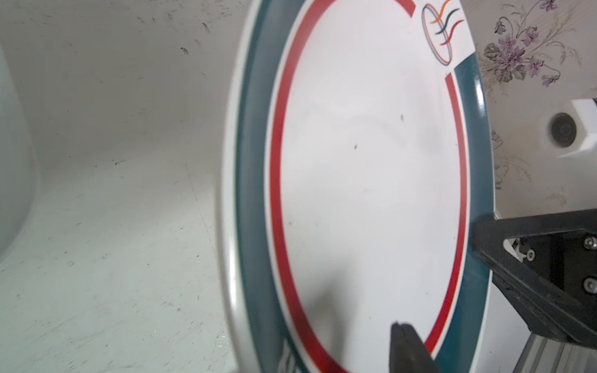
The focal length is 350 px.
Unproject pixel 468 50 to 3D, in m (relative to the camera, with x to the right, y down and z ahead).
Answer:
(0.106, -0.079, 0.202)

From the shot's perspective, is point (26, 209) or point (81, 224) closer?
point (26, 209)

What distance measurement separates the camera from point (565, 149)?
21.6cm

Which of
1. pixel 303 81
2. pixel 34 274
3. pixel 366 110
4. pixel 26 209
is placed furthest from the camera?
pixel 34 274

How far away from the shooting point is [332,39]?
0.113m

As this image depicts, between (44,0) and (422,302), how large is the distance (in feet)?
1.257

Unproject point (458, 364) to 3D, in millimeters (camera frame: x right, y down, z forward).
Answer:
(72, 74, 160)

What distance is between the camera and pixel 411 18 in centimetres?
15.6

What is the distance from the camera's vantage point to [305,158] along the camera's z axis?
10.8 cm

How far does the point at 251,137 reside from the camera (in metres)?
0.073

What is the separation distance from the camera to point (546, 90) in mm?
456

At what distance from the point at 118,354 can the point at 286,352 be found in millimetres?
240

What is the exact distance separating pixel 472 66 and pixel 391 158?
10.6 cm

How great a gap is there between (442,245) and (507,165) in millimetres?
467

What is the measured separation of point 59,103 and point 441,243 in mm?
311

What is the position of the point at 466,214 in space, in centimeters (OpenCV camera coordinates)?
(9.4, 1.4, 19.1)

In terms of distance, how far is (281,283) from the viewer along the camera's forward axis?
0.320 feet

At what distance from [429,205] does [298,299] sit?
9.6 centimetres

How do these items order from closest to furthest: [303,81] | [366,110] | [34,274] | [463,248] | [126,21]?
1. [303,81]
2. [366,110]
3. [463,248]
4. [34,274]
5. [126,21]

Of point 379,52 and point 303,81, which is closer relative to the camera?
point 303,81

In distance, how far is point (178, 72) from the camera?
360 millimetres

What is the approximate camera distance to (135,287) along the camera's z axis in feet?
0.979

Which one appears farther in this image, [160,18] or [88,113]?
[160,18]
